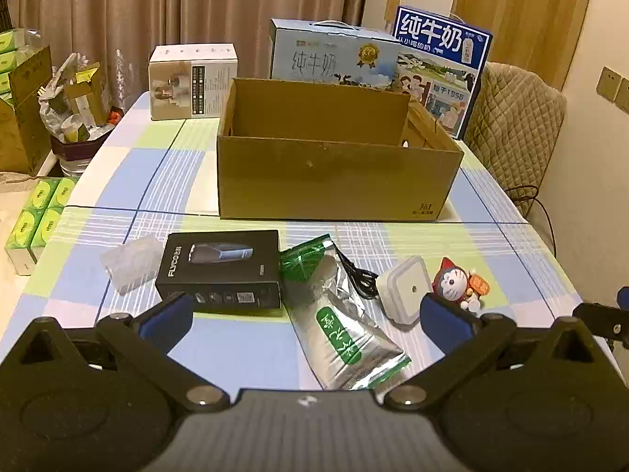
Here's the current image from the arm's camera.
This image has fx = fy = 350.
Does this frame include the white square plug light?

Yes

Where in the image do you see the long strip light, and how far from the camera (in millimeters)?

Not found

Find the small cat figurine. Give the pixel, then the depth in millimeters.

458,283, 384 millimetres

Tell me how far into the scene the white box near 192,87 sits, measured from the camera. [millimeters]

647

